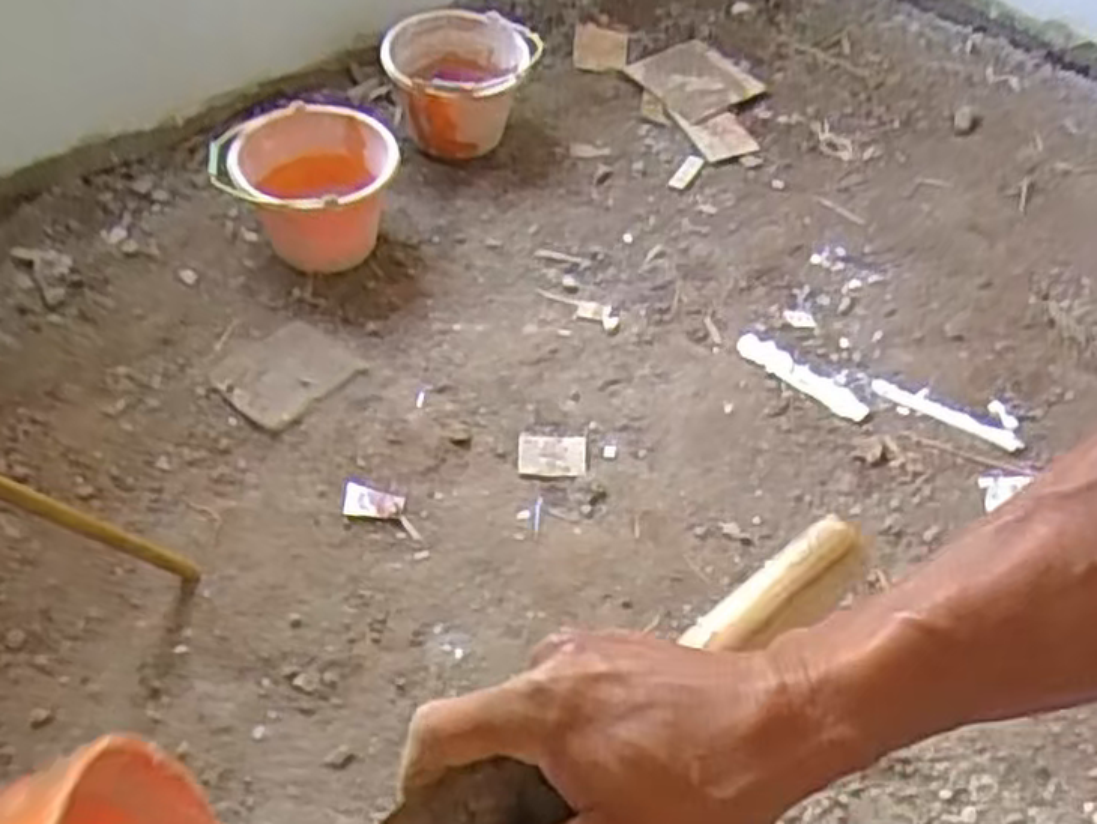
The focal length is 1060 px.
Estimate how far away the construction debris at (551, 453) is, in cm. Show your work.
Edges: (517, 454), (586, 458)
Real size: about 11.0 cm
Apparent size = sqrt((586 - 517)^2 + (458 - 454)^2) = 69 px
Distance from the camera = focal length * real size / apparent size = 1060 * 11.0 / 69 = 169.0 cm
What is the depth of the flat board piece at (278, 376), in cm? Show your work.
Edges: (233, 409), (332, 336)
Real size: about 20.2 cm
Apparent size = sqrt((332 - 233)^2 + (409 - 336)^2) = 123 px
Distance from the camera = focal length * real size / apparent size = 1060 * 20.2 / 123 = 174.1 cm
